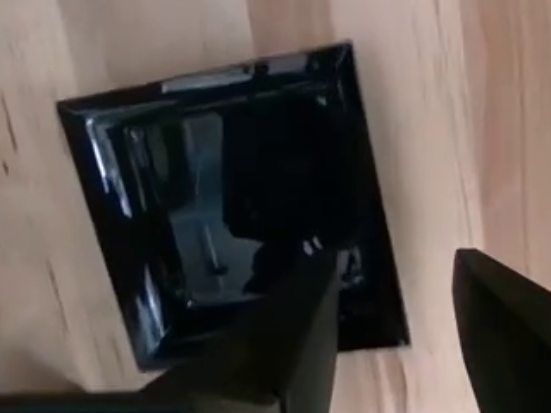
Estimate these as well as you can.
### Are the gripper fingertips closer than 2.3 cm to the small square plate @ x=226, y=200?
No.

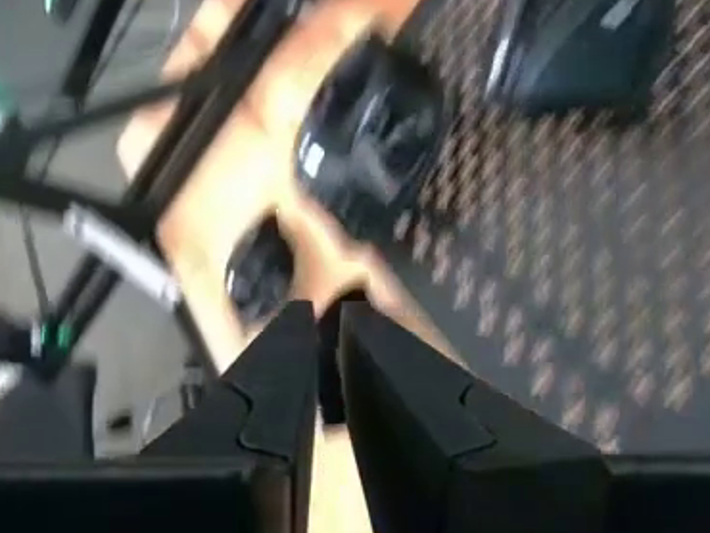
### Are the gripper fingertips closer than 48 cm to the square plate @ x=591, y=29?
Yes.

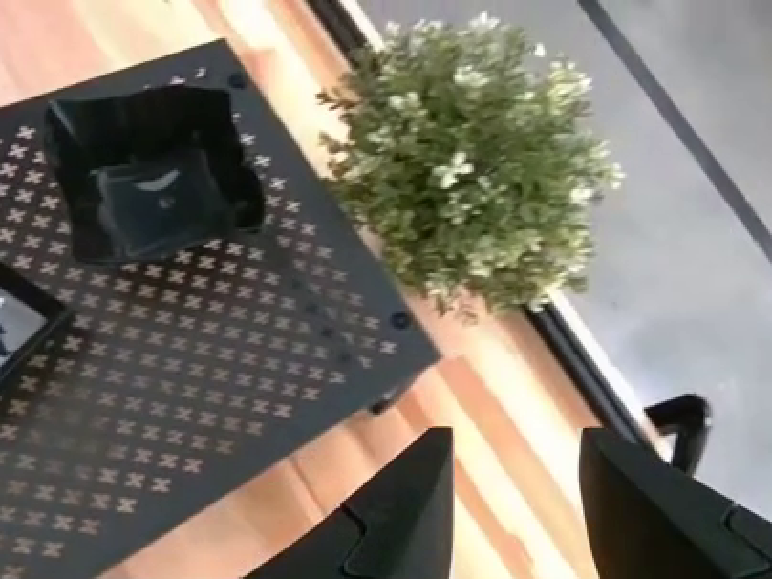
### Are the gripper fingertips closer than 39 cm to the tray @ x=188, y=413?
Yes.

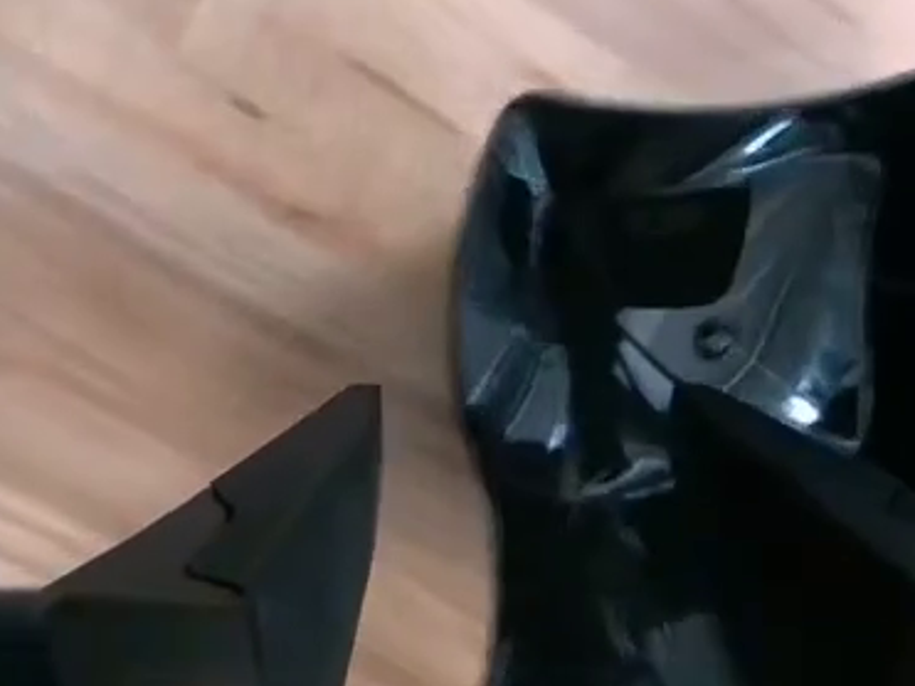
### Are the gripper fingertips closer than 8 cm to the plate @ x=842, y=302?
Yes.

